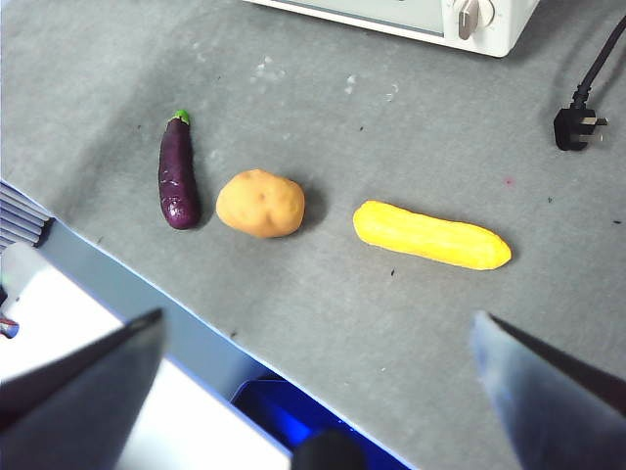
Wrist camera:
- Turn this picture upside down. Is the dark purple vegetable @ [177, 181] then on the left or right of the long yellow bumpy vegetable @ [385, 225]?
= right
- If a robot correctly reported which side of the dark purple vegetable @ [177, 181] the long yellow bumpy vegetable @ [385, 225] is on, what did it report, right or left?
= right
